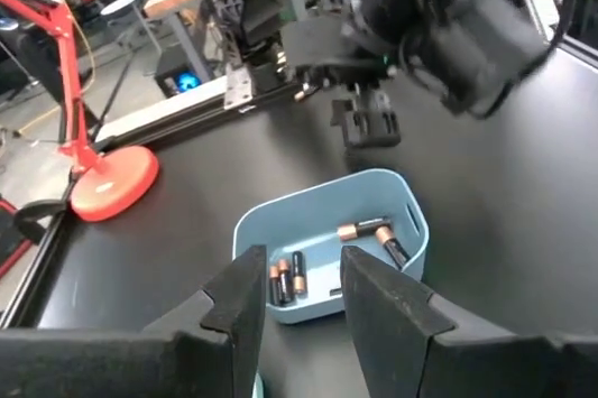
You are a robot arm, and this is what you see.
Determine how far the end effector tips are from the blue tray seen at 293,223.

Approx. 249 mm

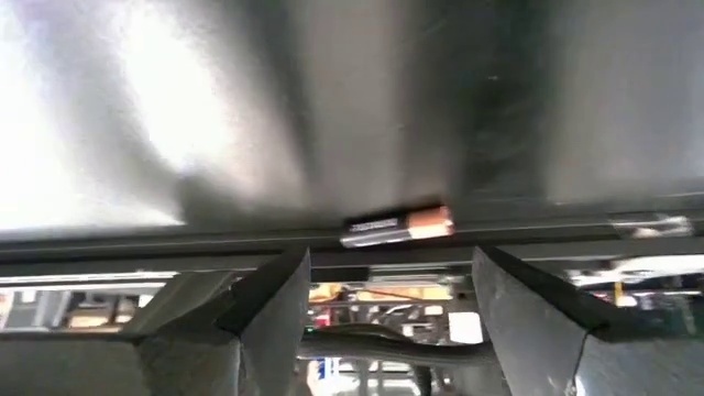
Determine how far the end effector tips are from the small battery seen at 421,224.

Approx. 25 mm

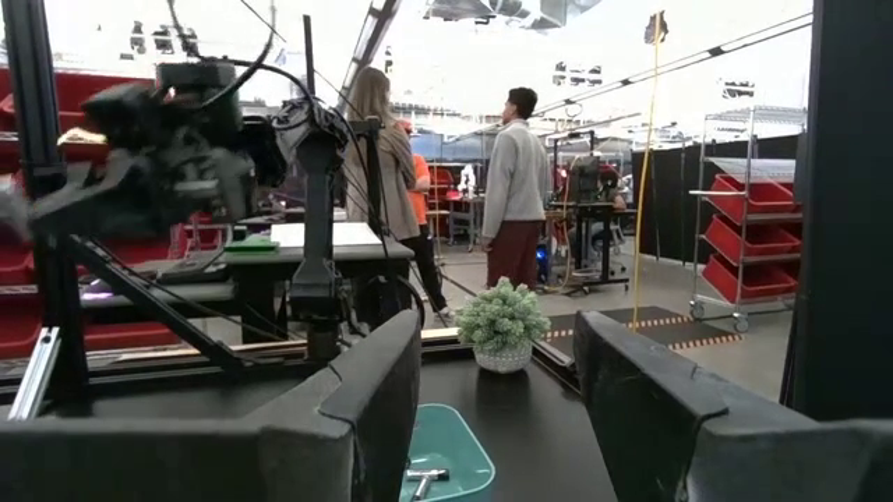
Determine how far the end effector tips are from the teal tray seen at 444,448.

Approx. 413 mm

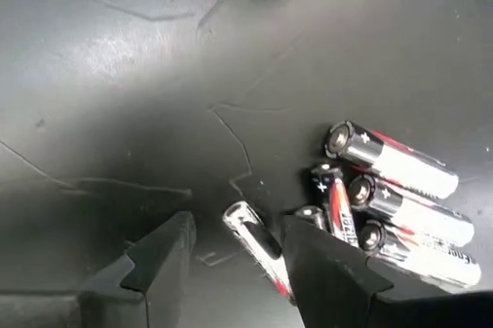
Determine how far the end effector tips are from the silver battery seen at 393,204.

Approx. 52 mm

